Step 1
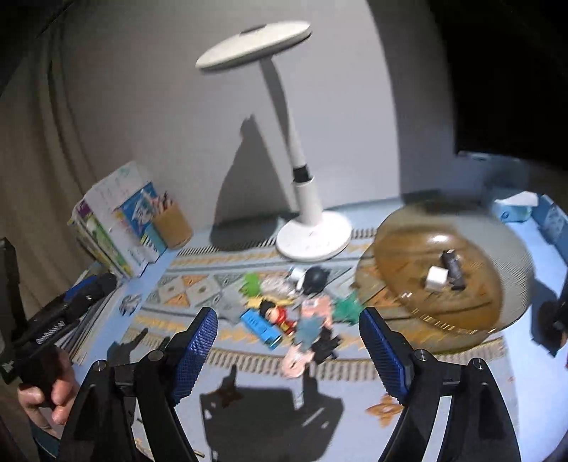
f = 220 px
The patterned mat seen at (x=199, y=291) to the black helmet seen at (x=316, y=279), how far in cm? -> 24.7 cm
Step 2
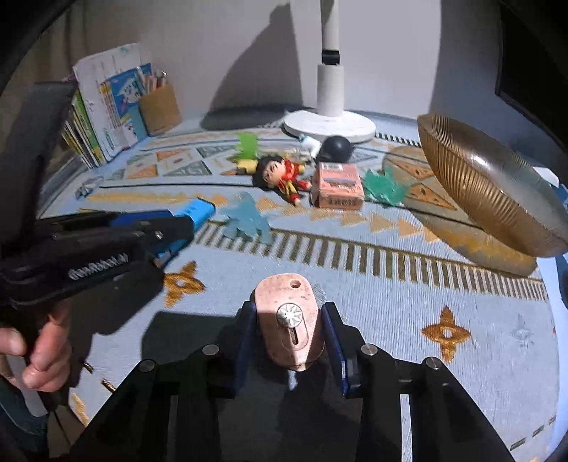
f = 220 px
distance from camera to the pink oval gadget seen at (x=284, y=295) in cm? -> 12.2 cm
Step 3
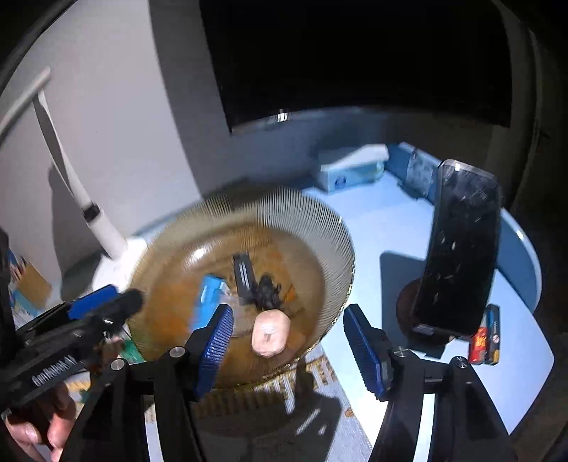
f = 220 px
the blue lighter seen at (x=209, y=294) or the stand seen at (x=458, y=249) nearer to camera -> the stand
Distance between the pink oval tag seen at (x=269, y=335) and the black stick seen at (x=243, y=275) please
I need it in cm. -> 9.3 cm
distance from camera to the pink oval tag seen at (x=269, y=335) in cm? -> 21.5 cm
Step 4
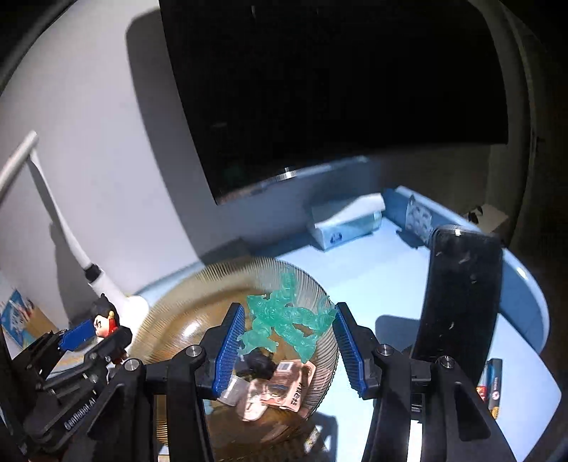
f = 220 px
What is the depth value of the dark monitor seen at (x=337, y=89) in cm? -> 23.6 cm
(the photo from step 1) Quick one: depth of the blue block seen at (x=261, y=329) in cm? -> 30.2 cm
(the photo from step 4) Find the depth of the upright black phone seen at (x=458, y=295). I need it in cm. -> 13.4 cm
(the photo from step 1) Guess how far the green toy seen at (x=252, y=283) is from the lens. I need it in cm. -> 36.6 cm
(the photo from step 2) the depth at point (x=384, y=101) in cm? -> 33.0 cm
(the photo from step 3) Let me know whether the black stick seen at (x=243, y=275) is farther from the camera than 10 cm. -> yes
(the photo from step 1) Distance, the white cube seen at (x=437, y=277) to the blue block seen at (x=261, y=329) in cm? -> 26.7 cm
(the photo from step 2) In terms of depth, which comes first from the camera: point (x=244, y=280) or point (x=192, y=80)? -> point (x=244, y=280)
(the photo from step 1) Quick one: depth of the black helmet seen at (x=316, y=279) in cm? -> 32.8 cm
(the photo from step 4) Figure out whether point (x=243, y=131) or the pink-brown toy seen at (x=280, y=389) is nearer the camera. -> the pink-brown toy seen at (x=280, y=389)
